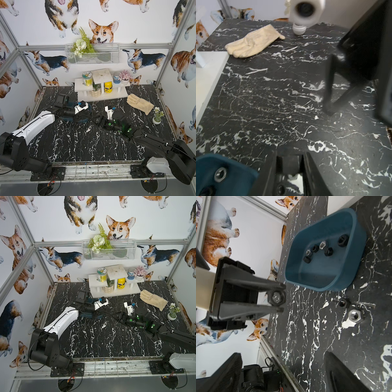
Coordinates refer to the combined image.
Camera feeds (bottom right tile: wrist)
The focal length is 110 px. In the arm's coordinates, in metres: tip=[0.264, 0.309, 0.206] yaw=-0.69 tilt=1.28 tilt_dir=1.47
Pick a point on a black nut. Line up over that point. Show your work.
Black nut: at (276, 298)
Going straight down, the gripper lands at: (387, 356)
Gap right in the picture: about -0.027 m
Gap up in the picture: about 0.066 m
Picture right, in the arm's axes = (cos(yaw), sin(yaw)) = (cos(-0.69), sin(-0.69)) = (0.771, -0.637)
Picture up, in the arm's axes = (-sin(yaw), cos(yaw)) = (0.637, 0.771)
Move = gap right * picture right + gap up * picture up = -0.027 * (0.771, -0.637) + 0.066 * (0.637, 0.771) = (0.021, 0.068) m
Goal = tip + move = (0.264, 0.309) + (0.021, 0.068) = (0.285, 0.377) m
Distance to move = sqrt(0.021^2 + 0.068^2) = 0.071 m
Lined up to begin with (within 0.02 m)? 0.071 >= 0.02, so no
